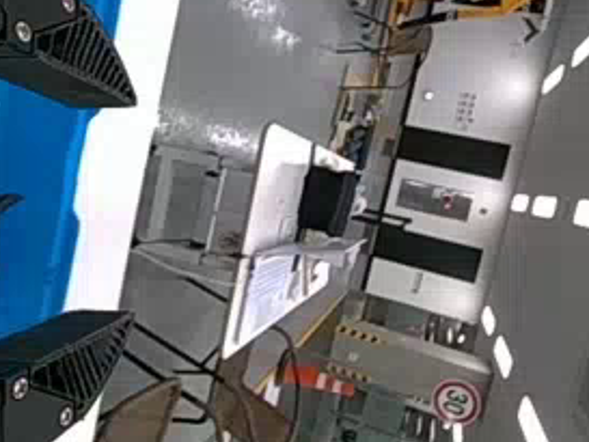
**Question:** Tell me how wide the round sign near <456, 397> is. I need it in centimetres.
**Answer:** I'd estimate 45.2 cm.

